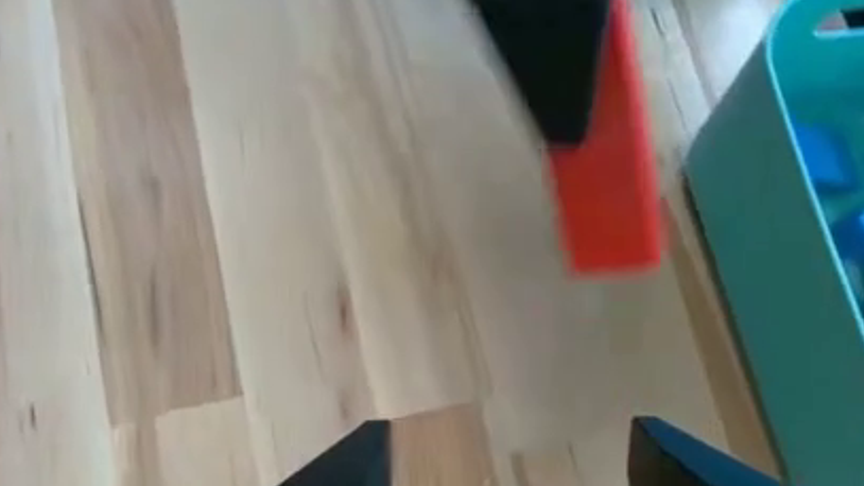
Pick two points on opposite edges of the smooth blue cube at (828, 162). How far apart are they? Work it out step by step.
Actual size ≈ 3.1 cm
Endpoints: (817, 126), (837, 191)
Apparent size = √((837 − 817)² + (191 − 126)²) = 68 px
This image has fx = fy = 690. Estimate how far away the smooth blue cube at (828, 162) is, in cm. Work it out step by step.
Depth = focal length × actual size / apparent size = 690 × 3.1 / 68 = 31.5 cm
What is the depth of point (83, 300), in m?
0.237
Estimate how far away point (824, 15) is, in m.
0.253
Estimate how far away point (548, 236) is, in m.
0.286
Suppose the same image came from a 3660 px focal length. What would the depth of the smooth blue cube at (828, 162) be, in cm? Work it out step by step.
Depth = focal length × actual size / apparent size = 3660 × 3.1 / 68 = 166.9 cm
